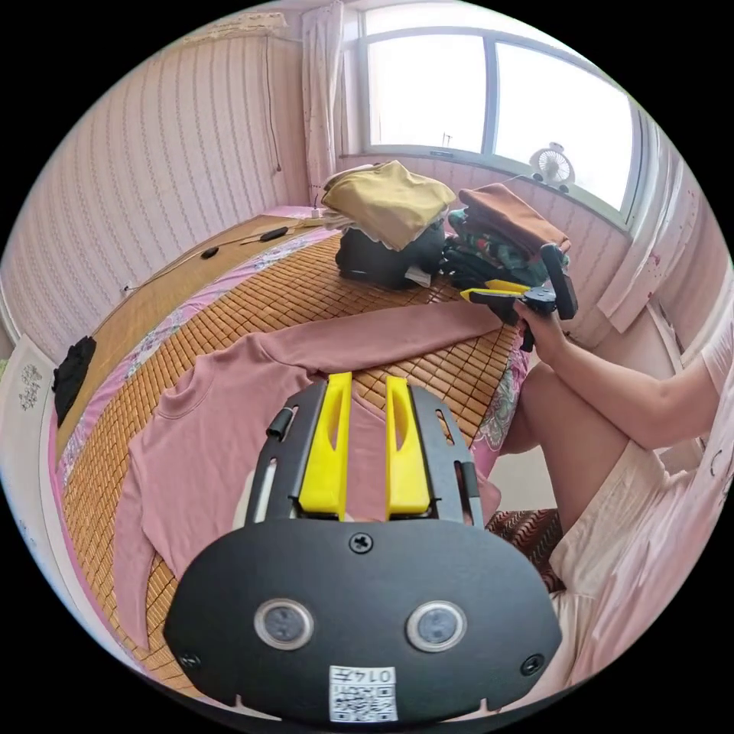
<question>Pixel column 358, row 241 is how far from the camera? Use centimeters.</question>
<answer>55.2 centimeters</answer>
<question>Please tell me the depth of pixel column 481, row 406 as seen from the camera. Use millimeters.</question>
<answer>403 millimeters</answer>
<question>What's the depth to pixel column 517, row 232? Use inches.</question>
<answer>15.1 inches</answer>
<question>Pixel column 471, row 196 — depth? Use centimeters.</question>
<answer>43.5 centimeters</answer>
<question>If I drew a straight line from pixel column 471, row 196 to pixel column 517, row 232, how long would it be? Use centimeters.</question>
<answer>17.7 centimeters</answer>
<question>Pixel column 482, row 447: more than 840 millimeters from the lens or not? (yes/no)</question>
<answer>No</answer>
